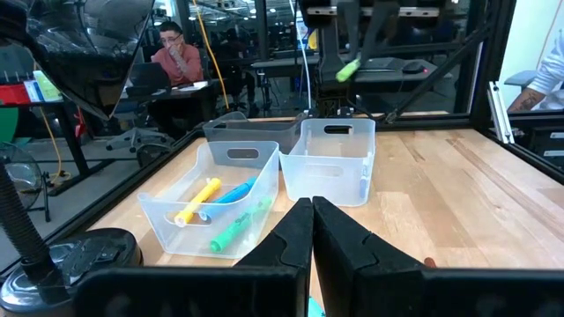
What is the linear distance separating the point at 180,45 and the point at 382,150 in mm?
2085

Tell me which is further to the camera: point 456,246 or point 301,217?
point 456,246

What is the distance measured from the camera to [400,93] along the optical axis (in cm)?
103.7

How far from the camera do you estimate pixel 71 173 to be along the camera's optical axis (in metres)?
2.623

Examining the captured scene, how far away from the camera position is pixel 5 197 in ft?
0.842

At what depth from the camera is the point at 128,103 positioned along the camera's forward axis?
2126 millimetres

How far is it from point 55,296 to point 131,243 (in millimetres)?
80

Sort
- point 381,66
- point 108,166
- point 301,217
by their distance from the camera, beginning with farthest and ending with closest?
point 108,166, point 381,66, point 301,217

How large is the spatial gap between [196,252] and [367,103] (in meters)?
0.905

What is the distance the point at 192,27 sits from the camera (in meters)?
2.735

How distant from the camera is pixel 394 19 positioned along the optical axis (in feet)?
1.196

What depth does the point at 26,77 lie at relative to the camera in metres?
2.261

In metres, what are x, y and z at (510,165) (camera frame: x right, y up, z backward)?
(0.394, -0.007, -0.493)

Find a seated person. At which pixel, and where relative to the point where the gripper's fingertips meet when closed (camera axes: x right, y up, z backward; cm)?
(174, 55), offset (-85.4, 84.1, -207.2)

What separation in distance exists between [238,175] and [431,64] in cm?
99.1

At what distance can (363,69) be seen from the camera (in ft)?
3.900

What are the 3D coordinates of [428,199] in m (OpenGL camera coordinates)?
(0.213, -0.055, -0.420)

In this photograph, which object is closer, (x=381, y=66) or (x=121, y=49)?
(x=121, y=49)
